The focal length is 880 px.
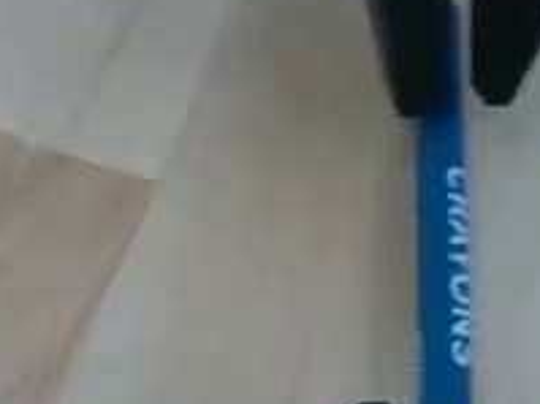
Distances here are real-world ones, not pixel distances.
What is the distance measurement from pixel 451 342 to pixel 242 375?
0.03m

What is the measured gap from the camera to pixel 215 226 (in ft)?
0.46

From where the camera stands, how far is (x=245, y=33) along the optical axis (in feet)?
0.50

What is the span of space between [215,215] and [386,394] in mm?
38

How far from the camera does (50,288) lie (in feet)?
0.45

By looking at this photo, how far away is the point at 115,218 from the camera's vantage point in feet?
0.46

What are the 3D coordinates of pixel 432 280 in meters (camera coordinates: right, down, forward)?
(0.024, 0.012, 0.129)

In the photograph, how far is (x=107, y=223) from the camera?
0.14 metres

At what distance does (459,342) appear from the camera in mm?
126

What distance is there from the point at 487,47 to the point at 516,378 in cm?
4.9

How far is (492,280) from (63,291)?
0.07 meters

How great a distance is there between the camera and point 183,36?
0.503 feet

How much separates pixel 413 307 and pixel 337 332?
12 mm

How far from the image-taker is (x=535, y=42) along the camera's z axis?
0.12 meters

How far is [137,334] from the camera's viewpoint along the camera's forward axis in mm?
133

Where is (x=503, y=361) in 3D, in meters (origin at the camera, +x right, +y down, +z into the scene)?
(0.036, 0.024, 0.129)

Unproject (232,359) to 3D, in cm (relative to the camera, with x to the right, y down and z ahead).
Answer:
(-0.5, 2.3, 13.1)
